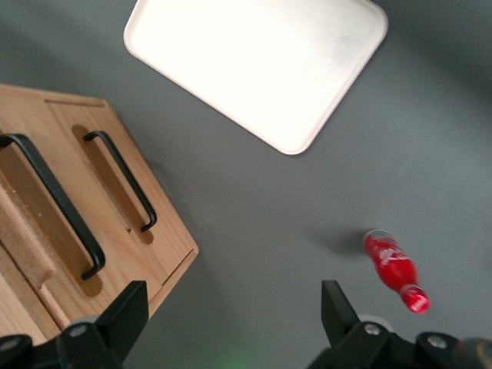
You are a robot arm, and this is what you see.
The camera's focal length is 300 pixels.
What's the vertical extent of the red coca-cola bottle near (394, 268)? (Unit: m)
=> It's 0.187 m tall.
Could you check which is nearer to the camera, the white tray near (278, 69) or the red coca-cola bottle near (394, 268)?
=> The closer one is the red coca-cola bottle.
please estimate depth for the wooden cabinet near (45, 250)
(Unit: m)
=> That's 0.281 m.
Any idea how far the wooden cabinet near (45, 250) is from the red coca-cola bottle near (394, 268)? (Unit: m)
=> Estimated: 0.428 m.
